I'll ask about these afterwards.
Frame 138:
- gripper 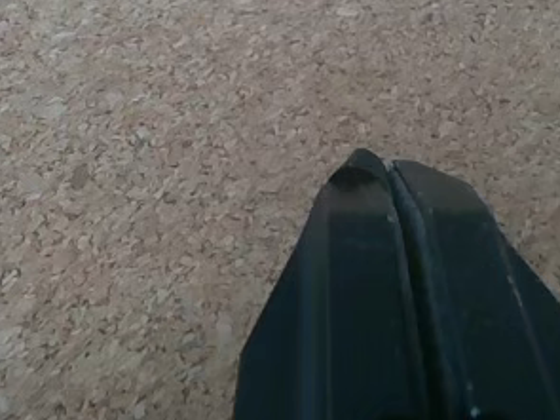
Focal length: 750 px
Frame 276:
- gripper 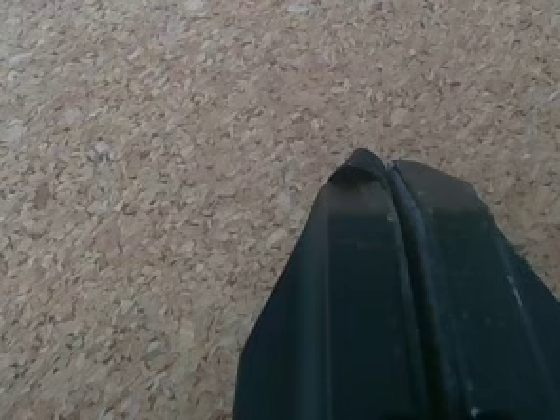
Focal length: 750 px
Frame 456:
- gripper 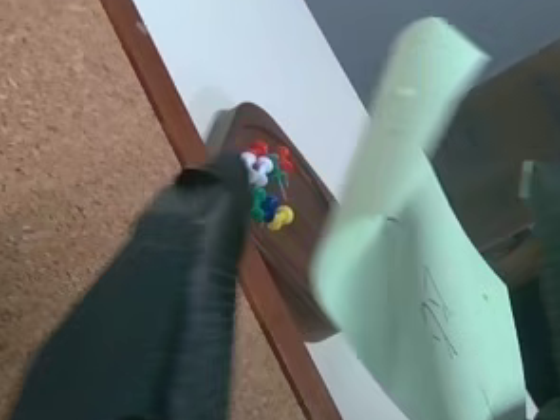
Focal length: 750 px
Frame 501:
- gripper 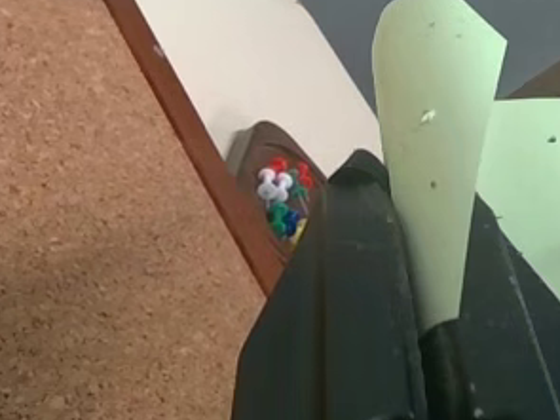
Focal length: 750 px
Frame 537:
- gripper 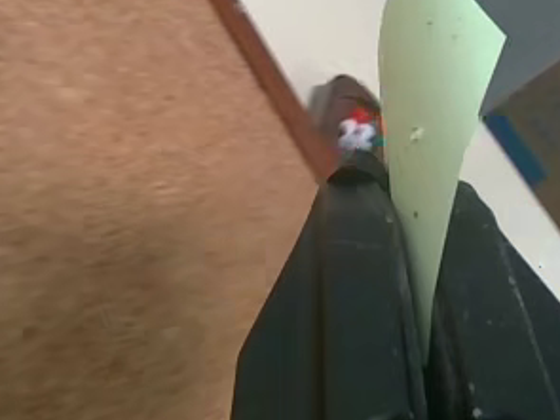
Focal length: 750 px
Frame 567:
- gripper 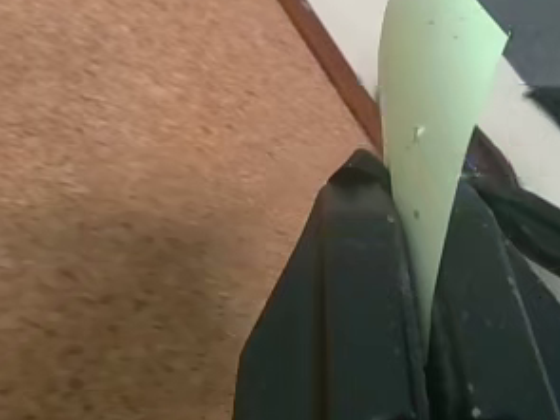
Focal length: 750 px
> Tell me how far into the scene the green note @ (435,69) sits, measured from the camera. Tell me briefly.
Roughly 80 mm.
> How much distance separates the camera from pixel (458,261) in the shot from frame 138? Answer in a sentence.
I'd say 73 mm.
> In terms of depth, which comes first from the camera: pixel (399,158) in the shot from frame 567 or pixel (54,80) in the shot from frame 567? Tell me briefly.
Closer: pixel (399,158) in the shot from frame 567
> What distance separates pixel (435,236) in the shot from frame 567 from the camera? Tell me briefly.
73 mm or so.
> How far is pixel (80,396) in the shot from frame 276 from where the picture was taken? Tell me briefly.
101 mm.
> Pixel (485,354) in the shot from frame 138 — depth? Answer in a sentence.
It's 63 mm away.
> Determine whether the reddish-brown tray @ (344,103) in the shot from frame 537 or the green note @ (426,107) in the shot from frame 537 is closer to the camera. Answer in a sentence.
The nearer one is the green note.
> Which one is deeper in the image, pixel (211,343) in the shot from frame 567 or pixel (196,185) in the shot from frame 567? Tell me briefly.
Looks like pixel (196,185) in the shot from frame 567.
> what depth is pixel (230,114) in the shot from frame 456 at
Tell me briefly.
320 mm or so.
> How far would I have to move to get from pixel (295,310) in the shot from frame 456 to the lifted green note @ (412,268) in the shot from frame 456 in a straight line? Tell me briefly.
177 mm
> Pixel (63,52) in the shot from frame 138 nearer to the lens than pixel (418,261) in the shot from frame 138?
No.
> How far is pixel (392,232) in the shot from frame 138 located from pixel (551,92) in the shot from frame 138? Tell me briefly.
Roughly 53 mm.
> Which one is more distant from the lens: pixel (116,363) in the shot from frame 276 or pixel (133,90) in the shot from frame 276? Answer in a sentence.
I'd go with pixel (133,90) in the shot from frame 276.
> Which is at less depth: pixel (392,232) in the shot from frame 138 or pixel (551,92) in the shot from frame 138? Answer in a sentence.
Pixel (392,232) in the shot from frame 138 is nearer the lens.
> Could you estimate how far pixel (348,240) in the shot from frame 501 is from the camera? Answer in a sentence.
It's 71 mm away.
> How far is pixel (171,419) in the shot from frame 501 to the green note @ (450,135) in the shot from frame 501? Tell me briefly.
Roughly 132 mm in a straight line.
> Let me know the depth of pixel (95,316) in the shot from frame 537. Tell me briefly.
Depth: 157 mm.
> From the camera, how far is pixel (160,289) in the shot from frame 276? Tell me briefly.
Looks like 107 mm.
